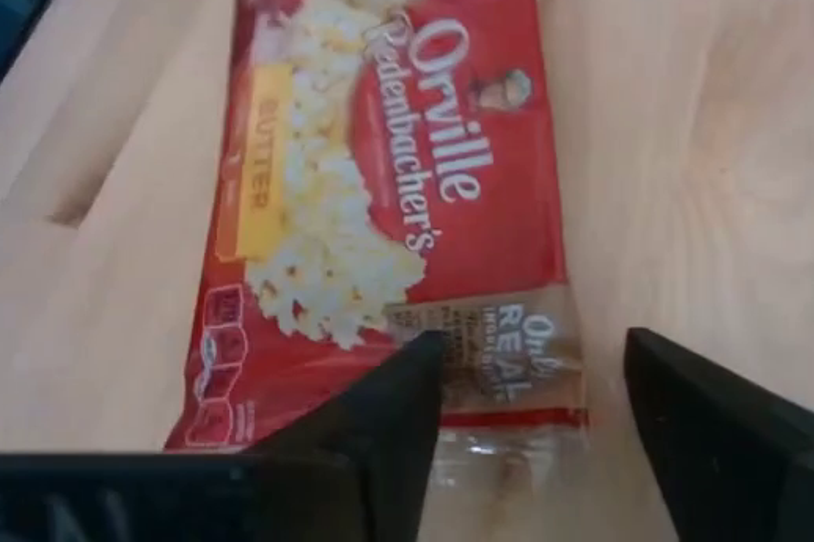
Question: With a tolerance of 0.02 m, is the gripper pointed at the popcorn bag at (384,234)? Write 1 for yes and 0 for no.
Answer: 0

Question: Give the along-axis distance from the fingertip plane to the popcorn bag at (384,234). Give it in m. Reply in plain English.
Answer: The axial distance from the jaws to the popcorn bag at (384,234) is 0.023 m.

